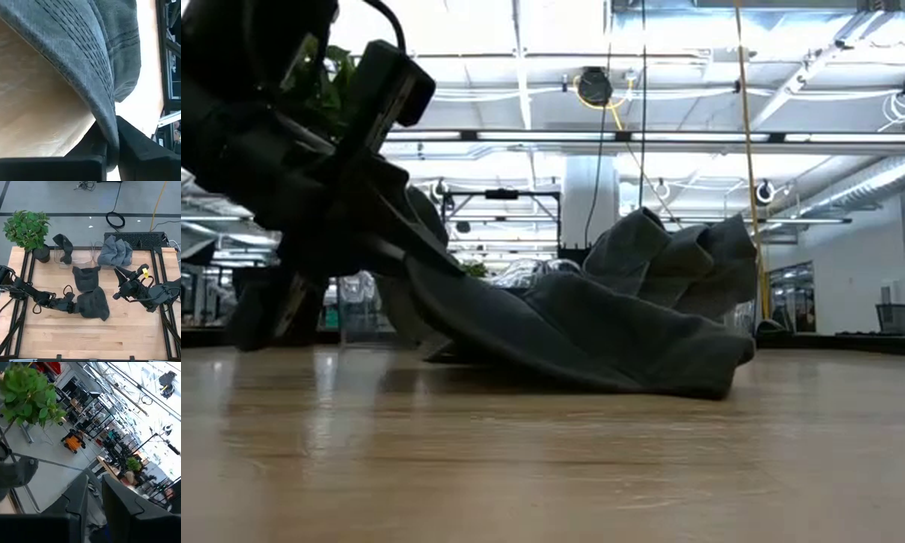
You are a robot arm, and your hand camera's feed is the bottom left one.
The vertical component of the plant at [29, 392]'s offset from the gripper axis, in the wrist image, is sixty millimetres up.
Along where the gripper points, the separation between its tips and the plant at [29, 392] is four hundred seven millimetres.
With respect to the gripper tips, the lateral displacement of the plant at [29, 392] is one hundred fifty-two millimetres left.
